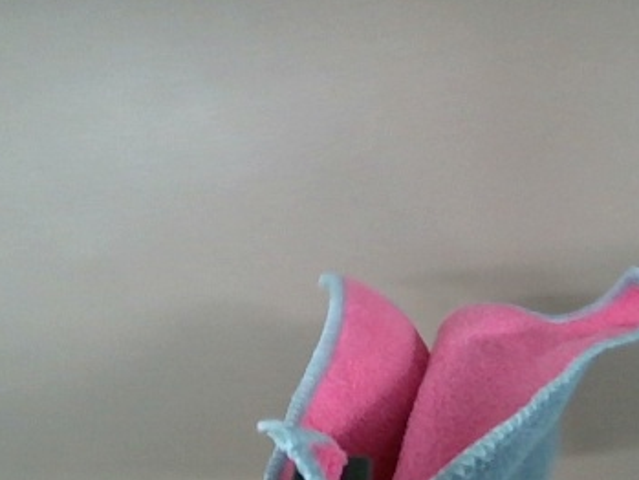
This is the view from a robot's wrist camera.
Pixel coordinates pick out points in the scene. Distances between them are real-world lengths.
Question: need distance pixel (118, 114) to pixel (191, 458)
Answer: 9.3 inches

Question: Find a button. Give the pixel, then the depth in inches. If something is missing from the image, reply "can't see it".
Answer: can't see it

Question: Estimate depth: pixel (218, 266).
Answer: 18.7 inches

Question: Depth estimate for the towel near (476, 403), please. If something is missing from the image, reply "can't see it".
Answer: 7.4 inches

